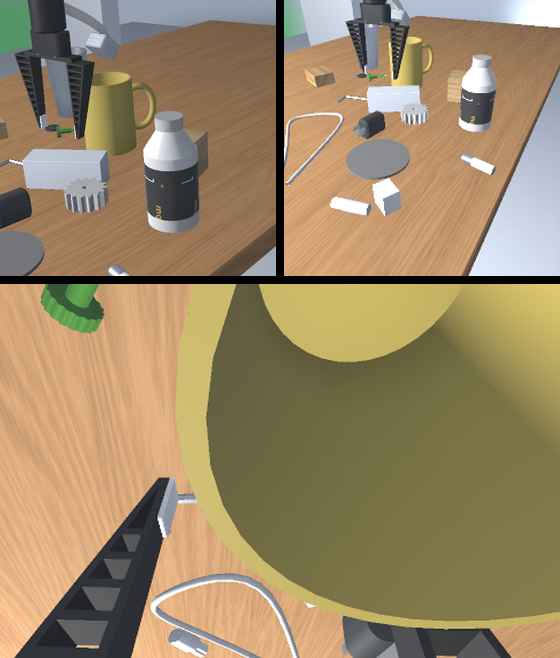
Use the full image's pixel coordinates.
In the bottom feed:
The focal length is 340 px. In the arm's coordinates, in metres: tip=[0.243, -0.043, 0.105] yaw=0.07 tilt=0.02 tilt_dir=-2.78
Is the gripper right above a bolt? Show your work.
Bolt: at (77, 296)
Where the gripper would land: (269, 427)
Offset right in the image ≈ -0.066 m
Offset up in the image ≈ 0.060 m
Image right, in the arm's axes = (cos(yaw), sin(yaw)) = (cos(0.07), sin(0.07)) = (0.998, 0.070)
Image up, in the arm's axes = (-sin(yaw), cos(yaw)) = (-0.070, 0.998)
Move = offset right * image right + offset up * image up = -0.066 * (0.998, 0.070) + 0.060 * (-0.070, 0.998) = (-0.070, 0.055) m
Goal = tip + move = (0.243, -0.043) + (-0.070, 0.055) = (0.173, 0.012) m
Length of the move = sqrt((-0.070)^2 + 0.055^2) = 0.089 m
Lined up (within 0.02 m)? 0.089 >= 0.02, so no
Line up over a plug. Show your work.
Plug: at (365, 638)
Where the gripper would land: (269, 427)
Offset right in the image ≈ 0.071 m
Offset up in the image ≈ -0.148 m
Image right, in the arm's axes = (cos(yaw), sin(yaw)) = (cos(0.07), sin(0.07)) = (0.998, 0.070)
Image up, in the arm's axes = (-sin(yaw), cos(yaw)) = (-0.070, 0.998)
Move = offset right * image right + offset up * image up = 0.071 * (0.998, 0.070) + (-0.148) * (-0.070, 0.998) = (0.081, -0.143) m
Goal = tip + move = (0.243, -0.043) + (0.081, -0.143) = (0.324, -0.186) m
Length of the move = sqrt(0.081^2 + (-0.143)^2) = 0.164 m
Already lined up (within 0.02 m)? 0.164 >= 0.02, so no
